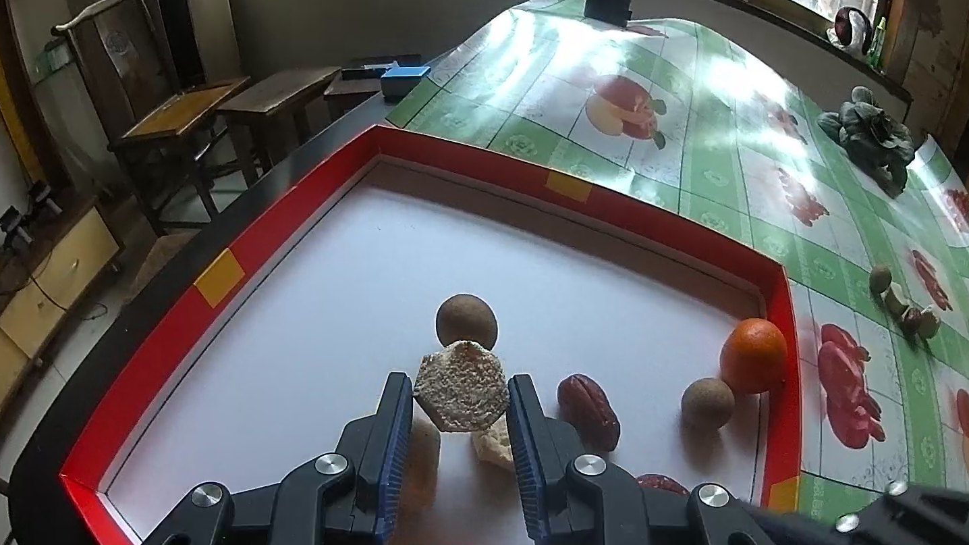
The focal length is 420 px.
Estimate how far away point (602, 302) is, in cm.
19.2
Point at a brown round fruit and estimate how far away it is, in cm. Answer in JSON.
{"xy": [466, 323], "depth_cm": 15.4}
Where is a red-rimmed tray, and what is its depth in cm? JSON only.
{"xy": [146, 348], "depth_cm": 14.0}
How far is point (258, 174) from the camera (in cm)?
132.3
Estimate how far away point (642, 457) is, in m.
0.14
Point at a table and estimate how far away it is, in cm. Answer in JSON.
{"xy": [719, 132], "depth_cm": 33.0}
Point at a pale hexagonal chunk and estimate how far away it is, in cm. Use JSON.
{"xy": [459, 397], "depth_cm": 11.2}
